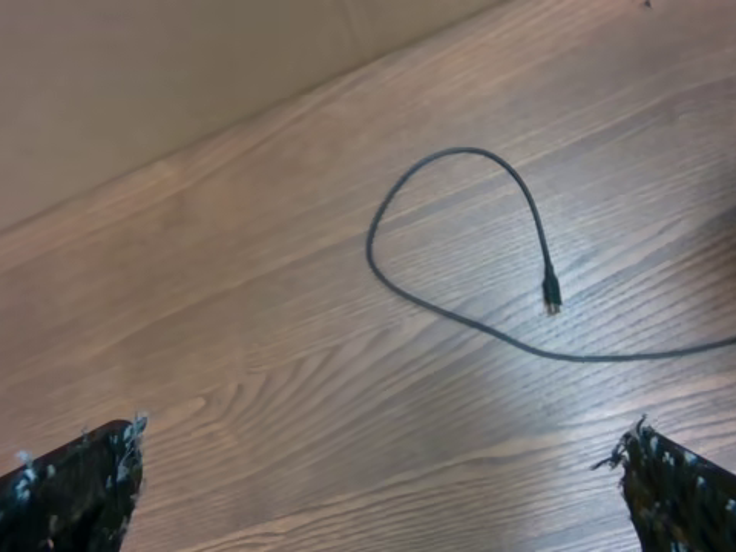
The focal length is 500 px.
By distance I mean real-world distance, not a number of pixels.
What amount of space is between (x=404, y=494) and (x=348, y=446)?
0.198 feet

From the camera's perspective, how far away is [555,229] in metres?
0.418

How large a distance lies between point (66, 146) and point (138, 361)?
217 mm

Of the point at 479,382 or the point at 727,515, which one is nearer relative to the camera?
the point at 727,515

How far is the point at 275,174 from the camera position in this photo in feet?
1.641

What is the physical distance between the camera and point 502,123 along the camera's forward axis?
448 mm

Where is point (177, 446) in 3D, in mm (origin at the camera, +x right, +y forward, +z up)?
(-178, 471, -159)

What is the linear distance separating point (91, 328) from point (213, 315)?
141 millimetres

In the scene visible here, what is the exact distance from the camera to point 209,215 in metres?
0.511

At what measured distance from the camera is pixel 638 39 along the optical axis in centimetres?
42.9

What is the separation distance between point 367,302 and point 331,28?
247 millimetres

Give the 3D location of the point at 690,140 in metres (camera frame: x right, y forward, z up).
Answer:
(0.270, 0.402, 0.114)

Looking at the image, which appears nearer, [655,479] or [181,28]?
[655,479]

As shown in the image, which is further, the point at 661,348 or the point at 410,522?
the point at 410,522

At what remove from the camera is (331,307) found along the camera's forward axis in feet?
1.500

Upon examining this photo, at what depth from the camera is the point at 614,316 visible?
0.392 m

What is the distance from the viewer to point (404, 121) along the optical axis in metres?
0.474
